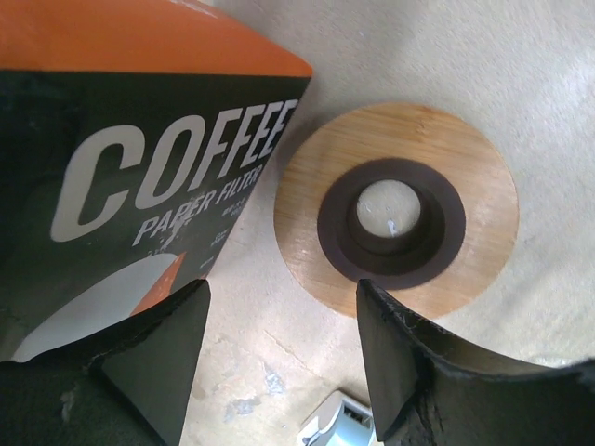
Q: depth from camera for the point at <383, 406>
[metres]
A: 0.103
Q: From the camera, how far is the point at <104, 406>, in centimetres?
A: 6.7
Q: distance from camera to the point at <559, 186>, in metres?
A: 0.154
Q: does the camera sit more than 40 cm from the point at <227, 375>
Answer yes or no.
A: No.
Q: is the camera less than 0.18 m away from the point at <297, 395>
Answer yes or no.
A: No.
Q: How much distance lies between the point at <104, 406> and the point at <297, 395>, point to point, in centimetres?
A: 19.5
